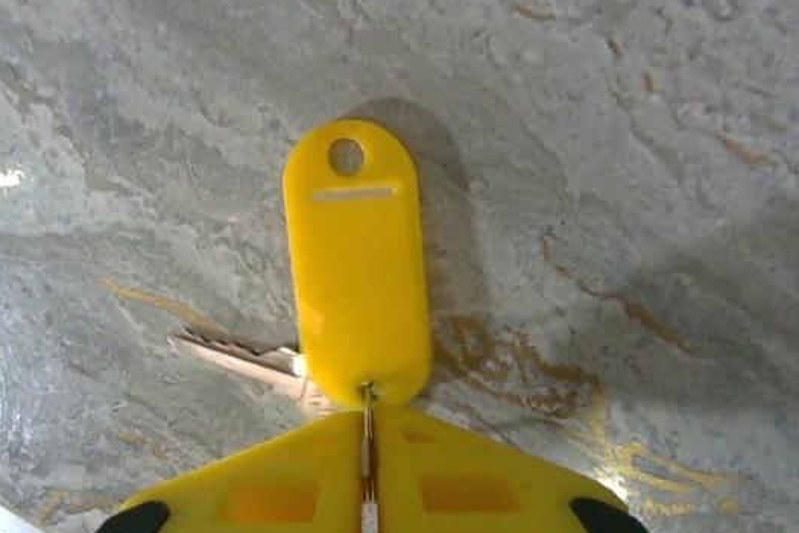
<question>Scanning the photo bottom row first and moving up, which gets encountered later, the yellow key tag located at (354,258) or the silver key located at (237,353)?</question>
<answer>the yellow key tag</answer>
<question>If you spun the picture half a turn, which of the yellow key tag located at (354,258) or the silver key located at (237,353) would sit higher in the frame?</question>
<answer>the silver key</answer>
